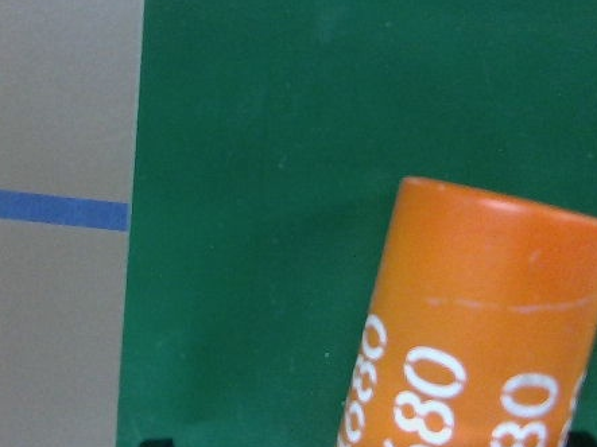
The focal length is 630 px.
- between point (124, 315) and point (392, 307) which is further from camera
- It's point (124, 315).
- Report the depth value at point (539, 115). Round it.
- Estimated at 15 centimeters.
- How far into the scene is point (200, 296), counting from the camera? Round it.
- I'd say 15 centimeters.
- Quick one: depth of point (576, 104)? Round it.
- About 15 centimeters.
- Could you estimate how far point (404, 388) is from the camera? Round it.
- The camera is 12 centimeters from point (404, 388).
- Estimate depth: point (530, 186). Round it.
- 15 centimeters or so.
